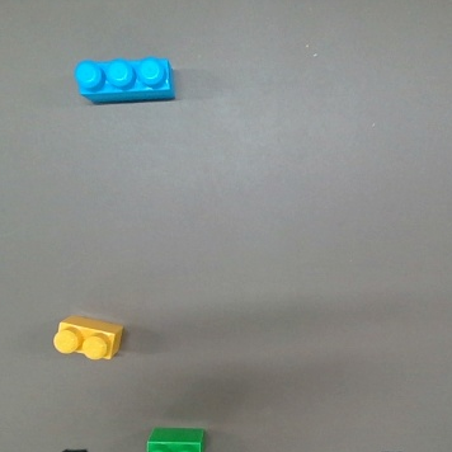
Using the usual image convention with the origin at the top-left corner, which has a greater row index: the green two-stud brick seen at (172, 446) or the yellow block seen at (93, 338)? the green two-stud brick
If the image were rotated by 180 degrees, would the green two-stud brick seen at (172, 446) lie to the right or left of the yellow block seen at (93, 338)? left
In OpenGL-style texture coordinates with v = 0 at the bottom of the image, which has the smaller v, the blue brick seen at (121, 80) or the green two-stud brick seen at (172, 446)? the green two-stud brick
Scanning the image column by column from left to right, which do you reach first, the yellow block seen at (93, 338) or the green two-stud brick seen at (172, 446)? the yellow block
